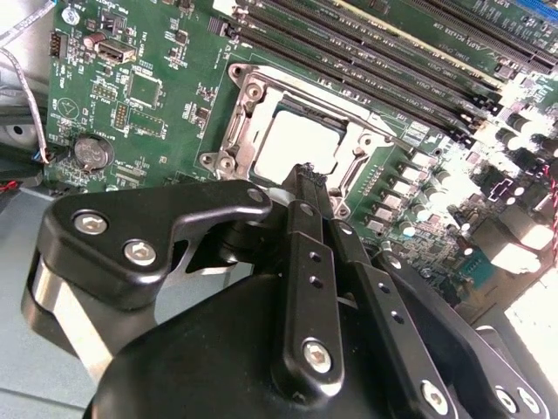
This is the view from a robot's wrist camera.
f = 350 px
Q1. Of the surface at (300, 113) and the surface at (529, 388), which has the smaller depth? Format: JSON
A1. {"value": "surface at (529, 388)"}

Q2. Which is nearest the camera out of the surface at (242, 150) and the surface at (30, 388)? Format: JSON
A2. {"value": "surface at (30, 388)"}

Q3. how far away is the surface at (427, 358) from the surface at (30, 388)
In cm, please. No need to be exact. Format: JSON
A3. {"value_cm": 15}

